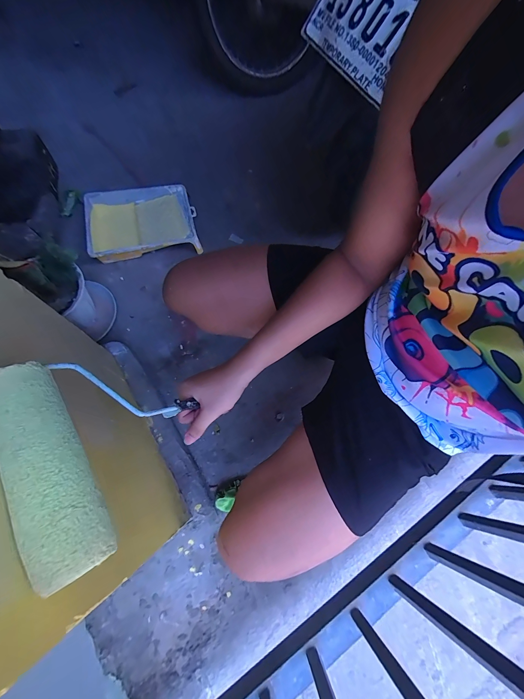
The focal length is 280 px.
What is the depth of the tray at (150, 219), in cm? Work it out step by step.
Edges: (85, 226), (196, 216)
Actual span: about 36.5 cm
Apparent span = sqrt((196 - 85)^2 + (226 - 216)^2) = 111 px
Depth = focal length * actual span / apparent span = 280 * 36.5 / 111 = 92.1 cm
